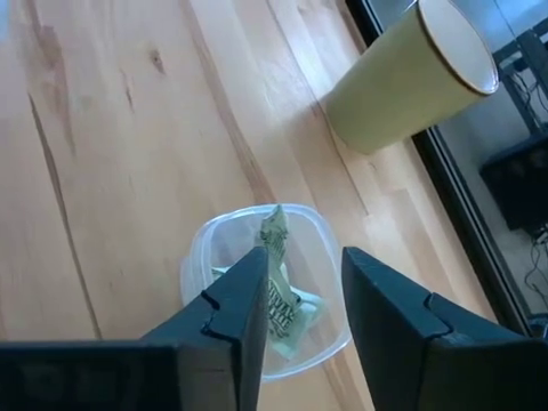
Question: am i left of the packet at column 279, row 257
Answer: no

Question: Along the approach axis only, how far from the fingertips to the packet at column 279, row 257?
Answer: Approximately 3.1 inches.

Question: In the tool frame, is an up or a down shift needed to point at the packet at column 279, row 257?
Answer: Down.

